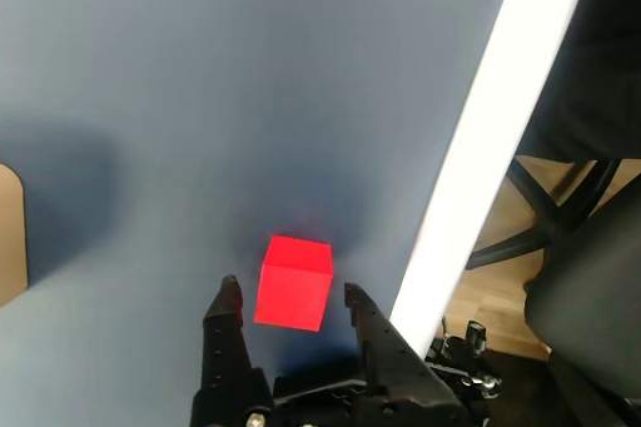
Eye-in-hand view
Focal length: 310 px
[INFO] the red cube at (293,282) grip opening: 3.2 cm
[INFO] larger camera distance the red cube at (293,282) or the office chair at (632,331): the office chair
